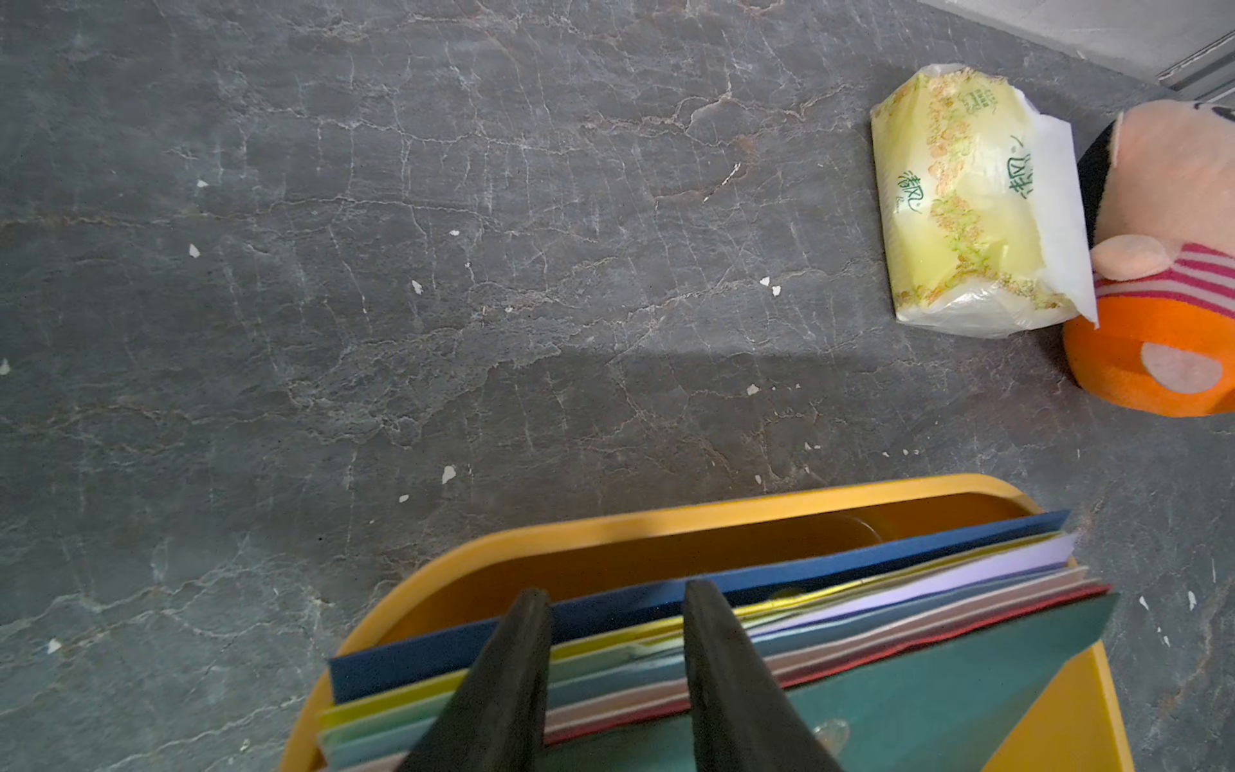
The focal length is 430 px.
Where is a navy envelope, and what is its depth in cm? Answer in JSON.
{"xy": [435, 662], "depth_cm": 8.7}
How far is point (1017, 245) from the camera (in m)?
0.21
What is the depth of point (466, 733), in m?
0.06
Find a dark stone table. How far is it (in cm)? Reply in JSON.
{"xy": [400, 268], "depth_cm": 16.9}
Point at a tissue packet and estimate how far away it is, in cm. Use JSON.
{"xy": [968, 201], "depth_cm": 21.8}
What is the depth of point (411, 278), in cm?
17.0
